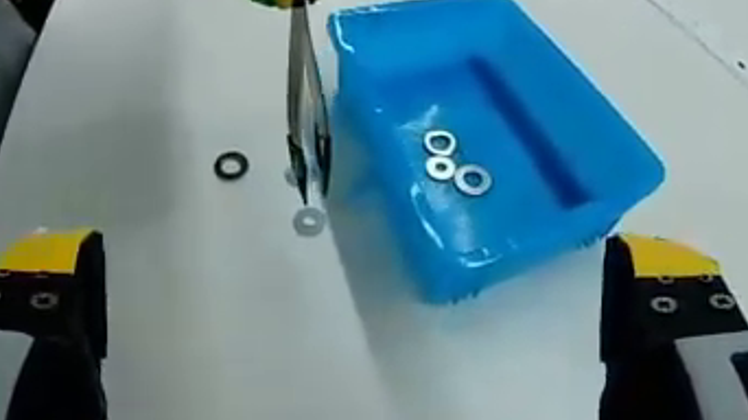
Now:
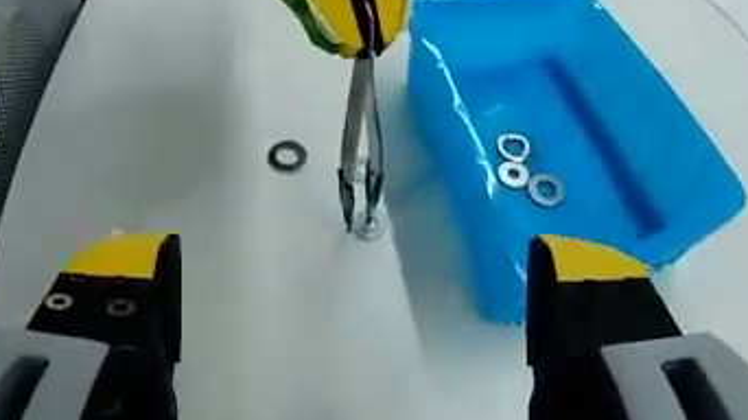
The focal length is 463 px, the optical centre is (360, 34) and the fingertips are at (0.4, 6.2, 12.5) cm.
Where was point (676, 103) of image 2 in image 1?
[594, 93]
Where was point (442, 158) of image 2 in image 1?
[375, 156]
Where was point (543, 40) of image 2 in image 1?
[468, 42]
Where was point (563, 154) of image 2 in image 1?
[488, 146]
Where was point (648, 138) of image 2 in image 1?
[569, 126]
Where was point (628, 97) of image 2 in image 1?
[550, 90]
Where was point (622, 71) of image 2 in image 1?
[543, 66]
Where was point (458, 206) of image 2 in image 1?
[389, 200]
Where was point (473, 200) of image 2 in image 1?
[402, 193]
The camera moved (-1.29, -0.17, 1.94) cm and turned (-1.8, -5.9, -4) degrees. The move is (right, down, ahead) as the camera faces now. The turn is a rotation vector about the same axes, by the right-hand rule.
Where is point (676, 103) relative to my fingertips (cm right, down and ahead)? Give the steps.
Same point in image 1: (594, 93)
Lens distortion: too large to triangulate
Estimated depth ≈ 18.6 cm
Right of the camera ≈ 15.5 cm
Down from the camera ≈ 3.4 cm
Offset = (right, down, depth) − fingertips = (15.5, 3.4, 18.6) − (0.4, 6.2, 12.5) = (15.1, -2.8, 6.1) cm
Is that point where the fingertips would close? no
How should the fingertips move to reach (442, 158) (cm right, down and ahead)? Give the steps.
Same point in image 1: (375, 156)
Lens distortion: too large to triangulate
Estimated depth ≈ 20.7 cm
Right of the camera ≈ 3.8 cm
Down from the camera ≈ 5.8 cm
Offset = (right, down, depth) − fingertips = (3.8, 5.8, 20.7) − (0.4, 6.2, 12.5) = (3.4, -0.4, 8.2) cm
Is that point where the fingertips would close? no
